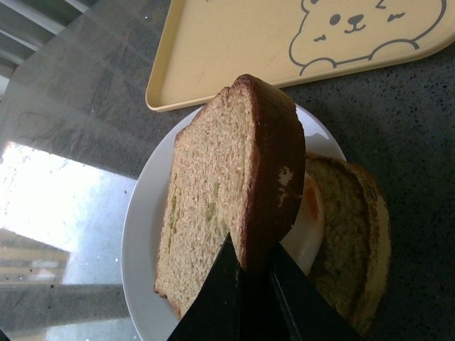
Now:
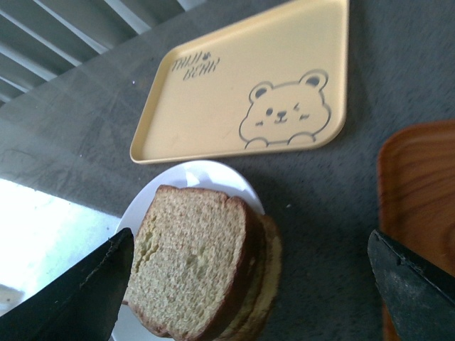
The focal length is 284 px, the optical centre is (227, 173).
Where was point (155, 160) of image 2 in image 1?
[176, 105]
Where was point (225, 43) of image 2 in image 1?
out of view
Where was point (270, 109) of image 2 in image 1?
[336, 16]
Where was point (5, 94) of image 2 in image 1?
[18, 56]
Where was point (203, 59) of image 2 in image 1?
out of view
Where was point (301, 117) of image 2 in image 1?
[391, 18]
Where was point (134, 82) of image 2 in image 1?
[146, 17]
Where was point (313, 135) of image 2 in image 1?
[413, 41]
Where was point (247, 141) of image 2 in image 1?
[302, 66]
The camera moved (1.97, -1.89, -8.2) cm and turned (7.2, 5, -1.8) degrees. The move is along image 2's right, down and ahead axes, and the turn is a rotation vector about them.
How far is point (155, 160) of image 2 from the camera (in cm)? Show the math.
Same point in image 1: (176, 105)
Lens distortion: small
Corrected for the turn = (176, 105) rotated by (-7.2, -5, 1.8) degrees = (153, 139)
Disparity in y = 139 - 160 = -21 px
Pixels from centre = 139 - 173 = -34 px
Depth = (focal length · move down - pixels from centre · move ahead) / disparity = (284 · (-1.89) - (-34) · (-8.2)) / (-21) = (-536.76 - 278.8) / (-21) = -815.56 / (-21) = 38.8 cm
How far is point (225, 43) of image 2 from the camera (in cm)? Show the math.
Same point in image 1: out of view, so can't triangulate
Depth ≈ 42.5 cm
